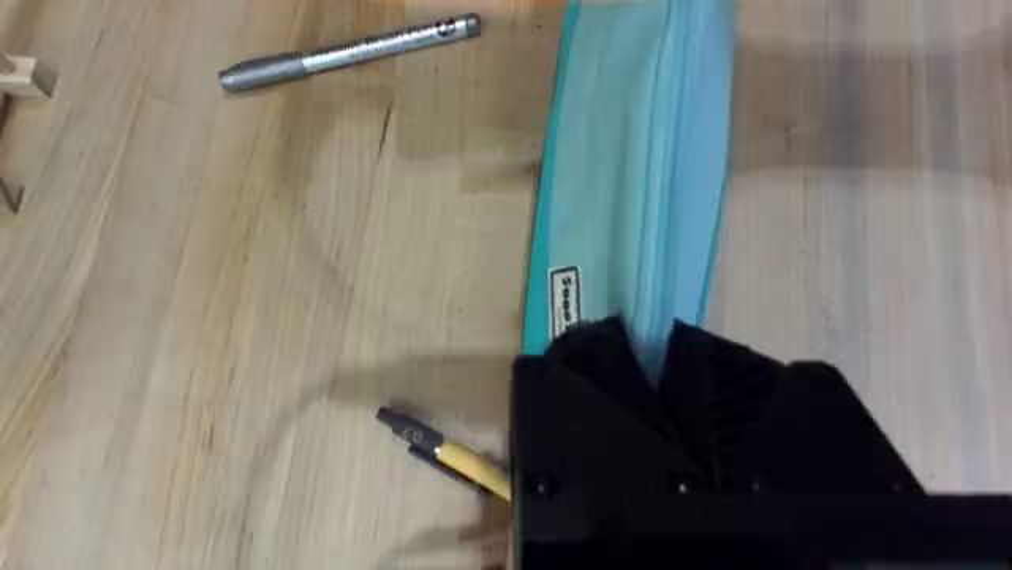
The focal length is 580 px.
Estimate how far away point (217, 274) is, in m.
0.293
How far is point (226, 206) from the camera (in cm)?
30.1
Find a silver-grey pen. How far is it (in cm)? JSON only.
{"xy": [290, 65], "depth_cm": 30.8}
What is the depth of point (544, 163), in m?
0.273
